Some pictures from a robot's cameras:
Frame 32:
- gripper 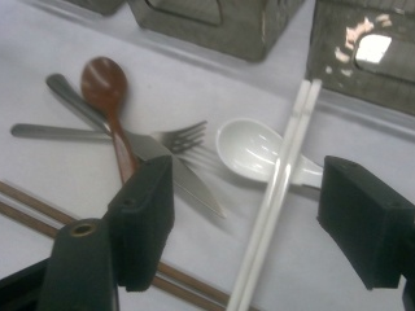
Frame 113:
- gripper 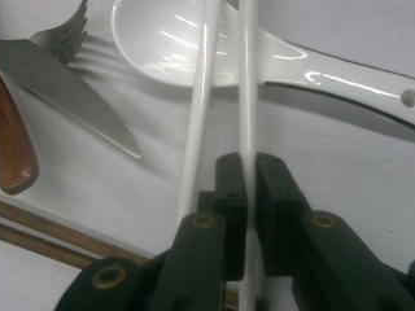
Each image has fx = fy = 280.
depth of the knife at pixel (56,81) Roughly 13.3 centimeters.
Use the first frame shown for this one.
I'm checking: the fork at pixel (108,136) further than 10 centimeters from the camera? Yes.
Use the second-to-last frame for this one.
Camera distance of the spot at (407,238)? Roughly 6.7 centimeters.
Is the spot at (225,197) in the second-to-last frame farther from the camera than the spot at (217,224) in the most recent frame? Yes.
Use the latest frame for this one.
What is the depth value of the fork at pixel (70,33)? Roughly 14.5 centimeters.
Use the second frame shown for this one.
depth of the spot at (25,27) Roughly 15.6 centimeters.
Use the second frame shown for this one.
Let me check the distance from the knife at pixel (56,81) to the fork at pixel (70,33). Roughly 3.0 centimeters.
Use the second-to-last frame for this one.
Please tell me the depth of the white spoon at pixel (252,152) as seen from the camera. Roughly 19.7 centimeters.
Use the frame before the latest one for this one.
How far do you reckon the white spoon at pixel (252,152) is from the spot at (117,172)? Roughly 10.8 centimeters.
